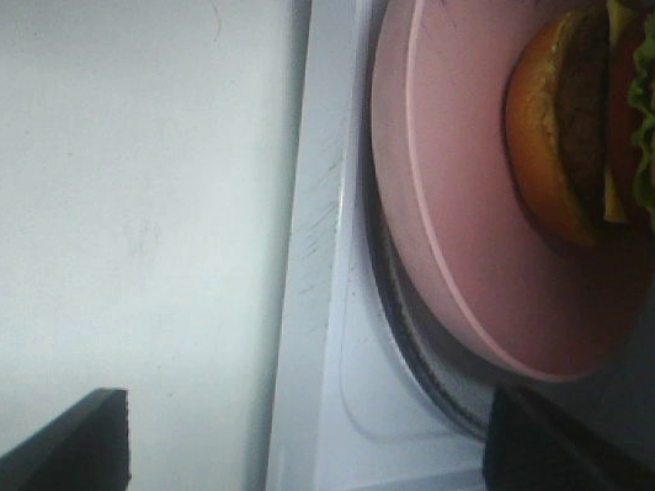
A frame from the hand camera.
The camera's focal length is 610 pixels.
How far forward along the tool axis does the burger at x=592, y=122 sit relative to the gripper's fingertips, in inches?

6 in

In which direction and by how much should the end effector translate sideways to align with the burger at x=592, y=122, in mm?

Right: 116 mm

